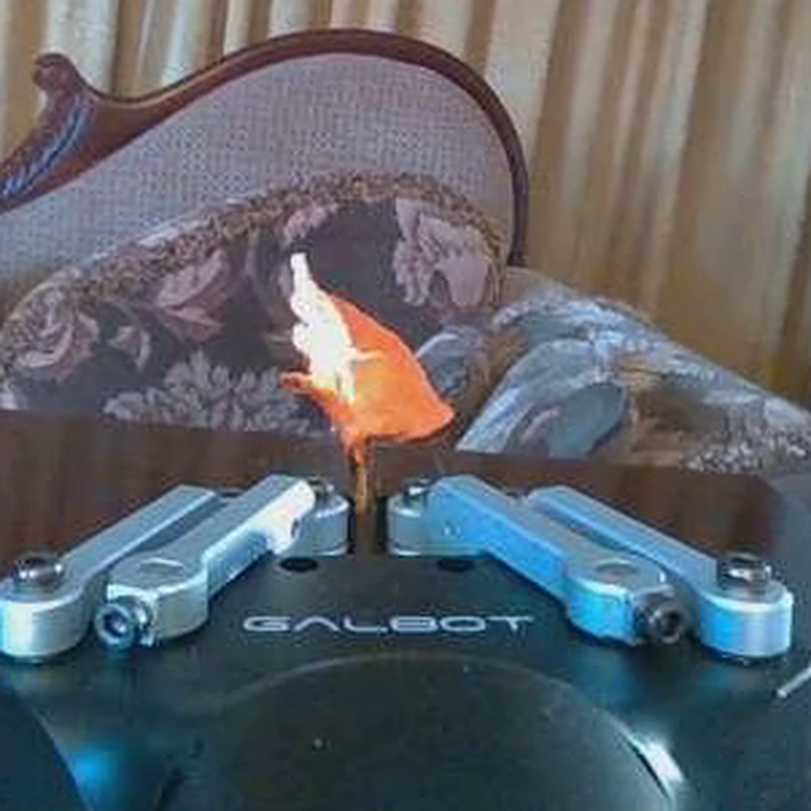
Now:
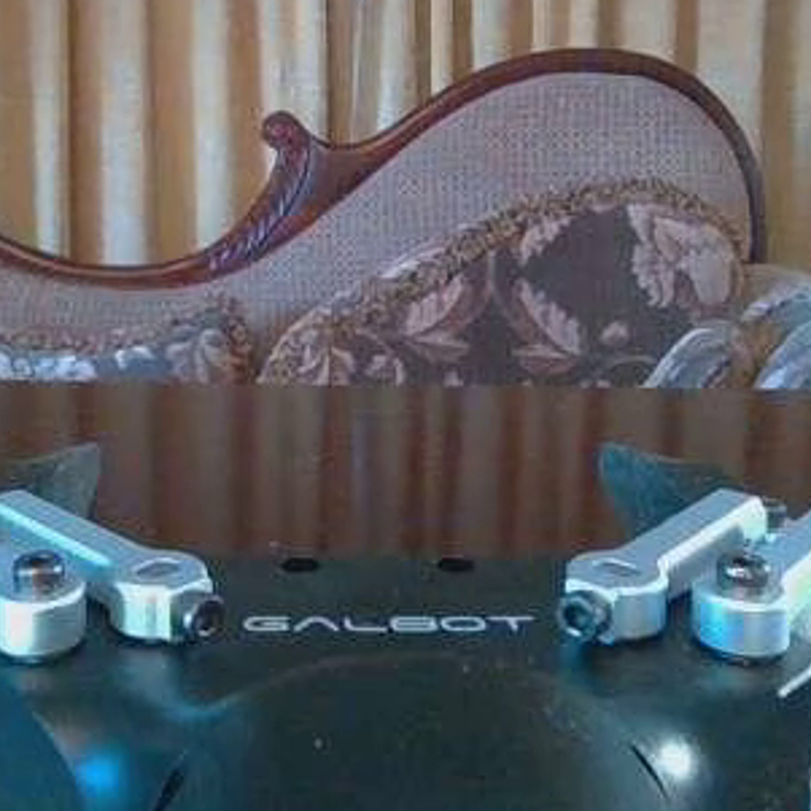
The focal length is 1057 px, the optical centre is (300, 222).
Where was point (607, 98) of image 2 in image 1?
[392, 85]
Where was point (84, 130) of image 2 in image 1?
out of view
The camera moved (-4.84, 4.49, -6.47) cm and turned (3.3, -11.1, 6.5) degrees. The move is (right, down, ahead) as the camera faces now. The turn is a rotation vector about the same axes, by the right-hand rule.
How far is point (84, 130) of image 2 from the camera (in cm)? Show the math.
In image 1: out of view, so can't triangulate
Depth by eye ≈ 233.2 cm
